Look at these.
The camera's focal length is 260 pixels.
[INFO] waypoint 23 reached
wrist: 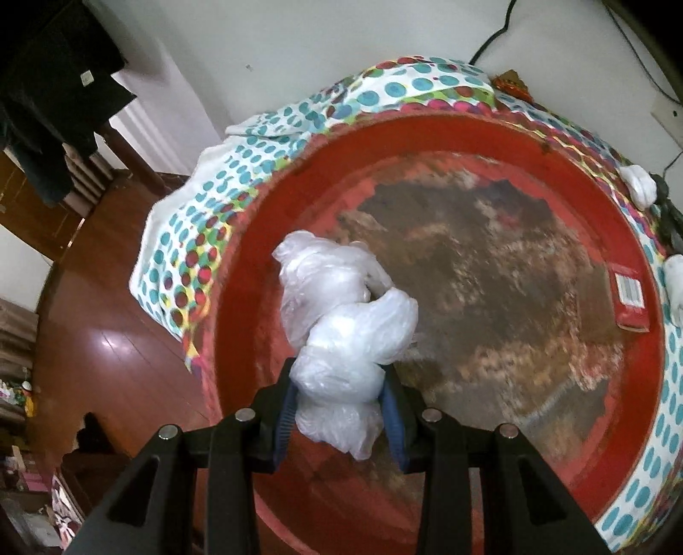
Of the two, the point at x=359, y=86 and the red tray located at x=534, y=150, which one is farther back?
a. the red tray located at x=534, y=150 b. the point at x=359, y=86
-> b.
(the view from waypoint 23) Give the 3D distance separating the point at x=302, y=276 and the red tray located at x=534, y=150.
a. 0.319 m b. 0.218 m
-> b.
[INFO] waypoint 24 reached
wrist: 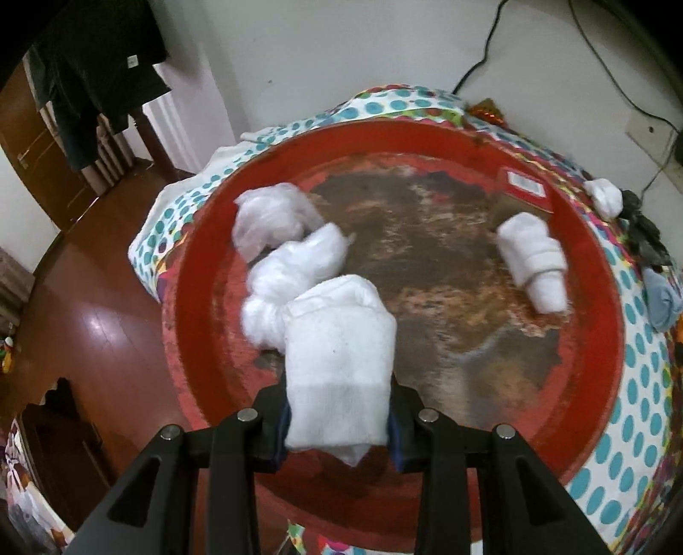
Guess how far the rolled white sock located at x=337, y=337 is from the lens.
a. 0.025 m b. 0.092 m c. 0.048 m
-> b.
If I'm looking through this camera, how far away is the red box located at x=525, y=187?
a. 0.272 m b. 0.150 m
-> b.
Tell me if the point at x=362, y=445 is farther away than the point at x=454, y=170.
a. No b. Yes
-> a.
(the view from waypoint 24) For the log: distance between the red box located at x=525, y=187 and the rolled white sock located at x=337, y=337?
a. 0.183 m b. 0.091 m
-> a.
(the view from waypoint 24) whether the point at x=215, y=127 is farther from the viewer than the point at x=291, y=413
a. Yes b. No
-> a.
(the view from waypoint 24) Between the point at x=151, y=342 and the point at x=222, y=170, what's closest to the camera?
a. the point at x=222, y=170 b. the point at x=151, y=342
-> a.
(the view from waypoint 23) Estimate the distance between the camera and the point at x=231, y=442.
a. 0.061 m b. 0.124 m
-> a.
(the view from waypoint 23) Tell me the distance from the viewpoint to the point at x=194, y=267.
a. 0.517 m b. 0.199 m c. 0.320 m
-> c.
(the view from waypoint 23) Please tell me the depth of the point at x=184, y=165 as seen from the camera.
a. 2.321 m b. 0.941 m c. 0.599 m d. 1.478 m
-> b.
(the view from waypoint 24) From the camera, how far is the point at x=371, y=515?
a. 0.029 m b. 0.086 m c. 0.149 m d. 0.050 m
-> b.
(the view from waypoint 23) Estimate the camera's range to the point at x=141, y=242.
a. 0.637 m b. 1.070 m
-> b.
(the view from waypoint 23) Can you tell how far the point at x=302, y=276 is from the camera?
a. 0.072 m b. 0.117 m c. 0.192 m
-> b.
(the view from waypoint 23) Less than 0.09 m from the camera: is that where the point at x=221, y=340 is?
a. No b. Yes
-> a.
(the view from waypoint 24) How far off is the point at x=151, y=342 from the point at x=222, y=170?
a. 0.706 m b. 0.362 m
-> a.
